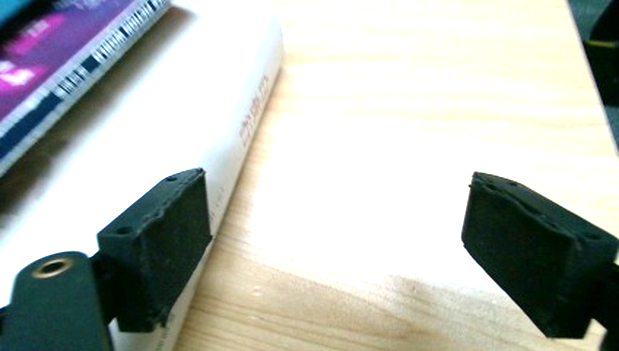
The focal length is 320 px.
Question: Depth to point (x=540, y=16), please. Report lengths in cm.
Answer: 20.3 cm

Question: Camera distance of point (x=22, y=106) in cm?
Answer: 8.6 cm

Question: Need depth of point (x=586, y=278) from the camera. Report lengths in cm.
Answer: 6.0 cm

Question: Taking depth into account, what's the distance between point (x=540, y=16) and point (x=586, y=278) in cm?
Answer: 21.1 cm

